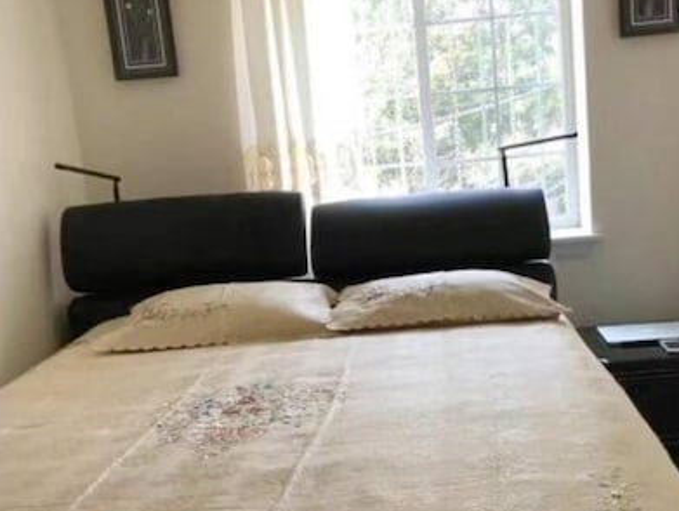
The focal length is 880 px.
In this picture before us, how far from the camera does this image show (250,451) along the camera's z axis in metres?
1.76

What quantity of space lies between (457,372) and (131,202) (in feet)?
5.02

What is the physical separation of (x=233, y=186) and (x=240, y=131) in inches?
8.4

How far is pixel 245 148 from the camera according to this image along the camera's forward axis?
3218 millimetres

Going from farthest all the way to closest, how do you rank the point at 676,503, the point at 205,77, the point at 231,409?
the point at 205,77, the point at 231,409, the point at 676,503

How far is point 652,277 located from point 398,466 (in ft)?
6.24

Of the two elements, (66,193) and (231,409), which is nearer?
(231,409)

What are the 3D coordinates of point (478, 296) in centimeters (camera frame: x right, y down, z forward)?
(42, 12, 267)

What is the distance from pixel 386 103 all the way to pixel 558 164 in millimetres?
690

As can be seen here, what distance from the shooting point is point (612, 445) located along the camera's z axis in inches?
61.0

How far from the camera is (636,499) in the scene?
1.32 m

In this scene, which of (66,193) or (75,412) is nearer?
(75,412)

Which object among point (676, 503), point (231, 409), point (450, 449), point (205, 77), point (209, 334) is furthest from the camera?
point (205, 77)

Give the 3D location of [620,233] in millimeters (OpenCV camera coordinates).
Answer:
(1021, -80, 3146)

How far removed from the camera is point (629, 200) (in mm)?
3127

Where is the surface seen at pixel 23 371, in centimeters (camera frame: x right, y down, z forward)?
(-103, 38, 298)

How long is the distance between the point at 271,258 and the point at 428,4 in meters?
1.11

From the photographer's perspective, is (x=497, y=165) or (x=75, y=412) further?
(x=497, y=165)

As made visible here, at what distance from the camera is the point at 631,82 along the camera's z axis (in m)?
3.08

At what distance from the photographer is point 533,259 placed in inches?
118

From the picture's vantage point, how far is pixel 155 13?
3253mm

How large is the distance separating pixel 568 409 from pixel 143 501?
85 centimetres

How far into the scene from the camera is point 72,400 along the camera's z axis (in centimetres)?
226
